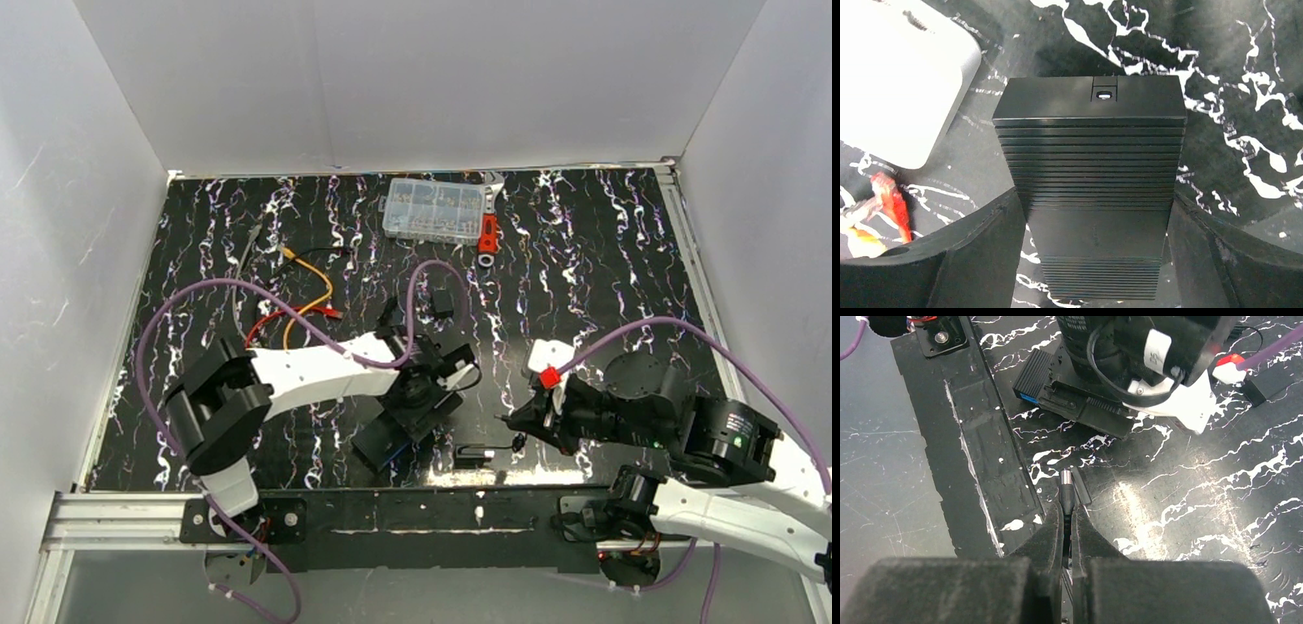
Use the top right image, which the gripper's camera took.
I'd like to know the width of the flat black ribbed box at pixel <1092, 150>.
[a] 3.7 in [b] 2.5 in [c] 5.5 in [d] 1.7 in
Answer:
b
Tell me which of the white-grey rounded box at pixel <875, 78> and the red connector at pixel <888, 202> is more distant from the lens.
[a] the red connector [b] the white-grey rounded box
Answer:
a
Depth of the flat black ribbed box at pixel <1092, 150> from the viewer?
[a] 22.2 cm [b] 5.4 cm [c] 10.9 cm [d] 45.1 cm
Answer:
c
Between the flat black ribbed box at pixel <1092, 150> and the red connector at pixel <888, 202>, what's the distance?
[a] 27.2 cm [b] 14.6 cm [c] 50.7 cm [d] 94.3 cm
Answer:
b
